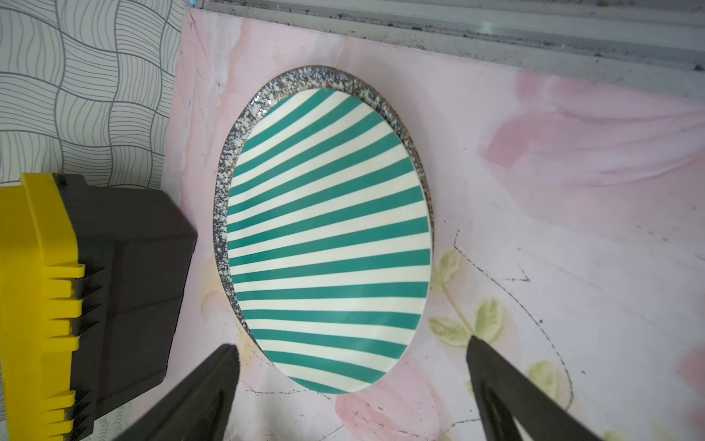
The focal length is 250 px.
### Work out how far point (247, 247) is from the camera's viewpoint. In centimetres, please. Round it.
29 cm

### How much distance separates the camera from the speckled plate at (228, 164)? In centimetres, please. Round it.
30 cm

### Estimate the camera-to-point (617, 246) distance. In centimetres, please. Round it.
13 cm

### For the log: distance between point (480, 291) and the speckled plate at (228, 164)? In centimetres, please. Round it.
29 cm

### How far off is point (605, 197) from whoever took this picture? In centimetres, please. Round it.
13 cm

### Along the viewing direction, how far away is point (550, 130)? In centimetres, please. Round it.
15 cm

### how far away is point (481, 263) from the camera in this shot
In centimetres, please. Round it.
17 cm

